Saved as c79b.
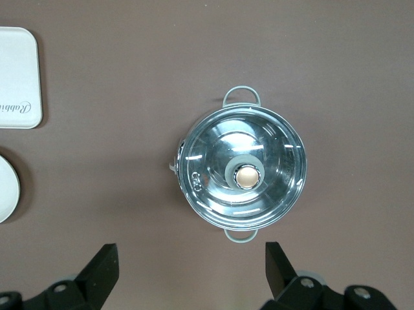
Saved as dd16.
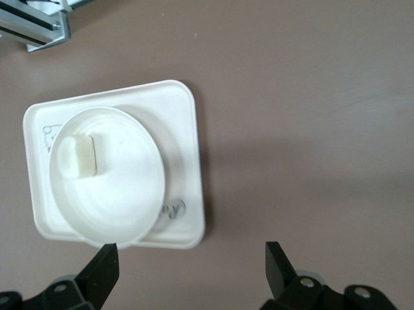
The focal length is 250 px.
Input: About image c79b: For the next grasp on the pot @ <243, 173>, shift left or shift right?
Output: Should be right.
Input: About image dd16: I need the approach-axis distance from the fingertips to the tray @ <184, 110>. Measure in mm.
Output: Close to 168 mm.
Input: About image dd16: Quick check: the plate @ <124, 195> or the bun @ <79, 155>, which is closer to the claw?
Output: It's the plate that's closer.
